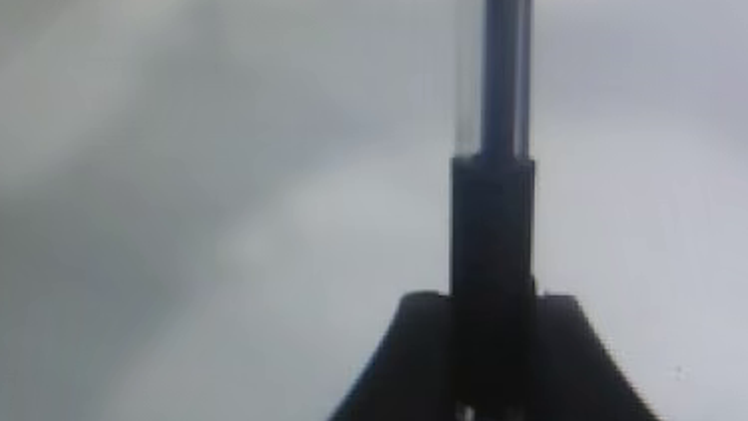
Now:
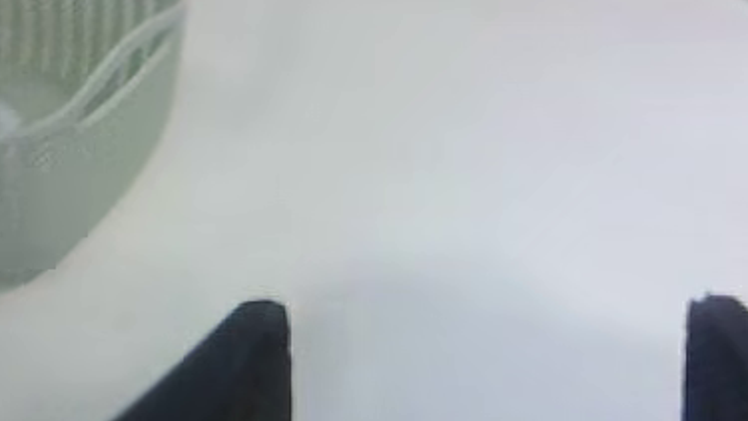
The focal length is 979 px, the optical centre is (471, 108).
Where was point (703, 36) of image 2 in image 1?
out of view
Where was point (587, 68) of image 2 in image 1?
out of view
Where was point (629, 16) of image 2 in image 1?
out of view
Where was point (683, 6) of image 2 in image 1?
out of view
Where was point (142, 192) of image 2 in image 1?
out of view
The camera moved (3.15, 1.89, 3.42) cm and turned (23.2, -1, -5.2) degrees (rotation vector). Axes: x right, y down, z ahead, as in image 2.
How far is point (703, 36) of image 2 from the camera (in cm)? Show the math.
Same point in image 1: out of view, so can't triangulate
Estimated depth ≈ 65.4 cm
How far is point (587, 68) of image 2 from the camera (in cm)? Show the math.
Same point in image 1: out of view, so can't triangulate
Estimated depth ≈ 59.6 cm
